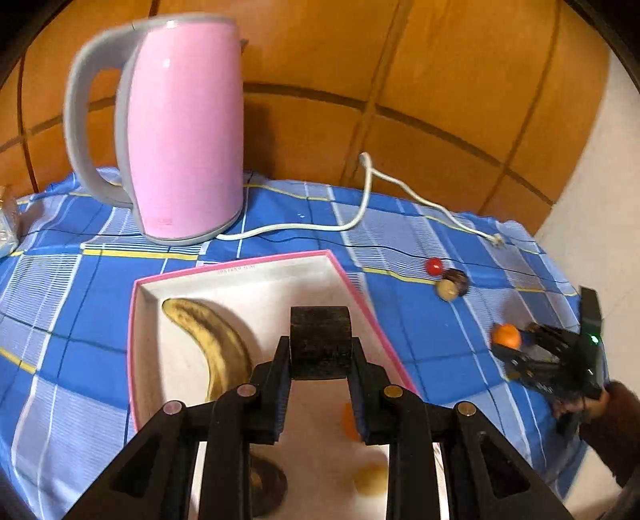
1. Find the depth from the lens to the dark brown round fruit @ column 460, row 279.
roughly 29.3 centimetres
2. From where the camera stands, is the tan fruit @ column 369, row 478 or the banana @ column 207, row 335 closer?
the tan fruit
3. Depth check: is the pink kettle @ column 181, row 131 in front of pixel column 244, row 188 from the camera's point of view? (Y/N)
Y
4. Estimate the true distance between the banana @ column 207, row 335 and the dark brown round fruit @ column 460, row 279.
roughly 30.3 centimetres
